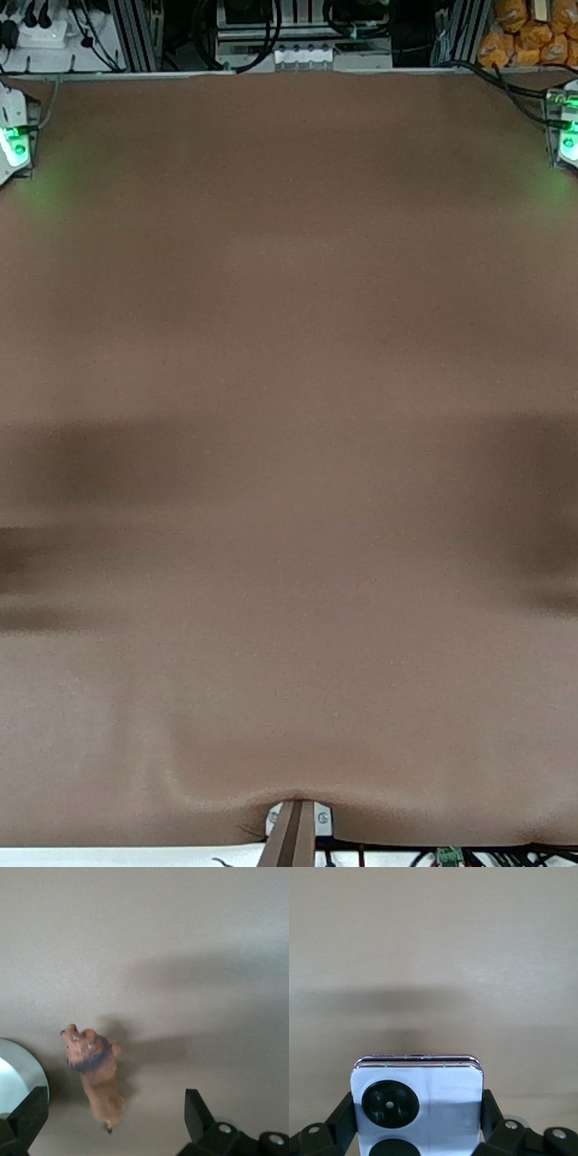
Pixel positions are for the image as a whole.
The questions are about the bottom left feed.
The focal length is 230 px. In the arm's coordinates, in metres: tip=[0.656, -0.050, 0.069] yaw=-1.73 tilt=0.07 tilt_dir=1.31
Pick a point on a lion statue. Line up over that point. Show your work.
Lion statue: at (94, 1078)
Going straight down, the gripper lands at: (126, 1068)
Gap right in the picture ≈ -0.019 m
Gap up in the picture ≈ 0.011 m (measured parallel to the ground, though from here the point appears below the landing spot)
Picture right, in the arm's axes = (cos(yaw), sin(yaw)) = (cos(-1.73), sin(-1.73)) = (-0.159, -0.987)
Picture up, in the arm's axes = (-sin(yaw), cos(yaw)) = (0.987, -0.159)
Move = gap right × picture right + gap up × picture up = -0.019 × (-0.159, -0.987) + 0.011 × (0.987, -0.159) = (0.014, 0.017) m
New position = tip + move = (0.656, -0.050) + (0.014, 0.017) = (0.670, -0.033) m
Distance to move = √(0.014² + 0.017²) = 0.022 m
Already lined up (within 0.02 m)? 0.022 ≥ 0.02, so no
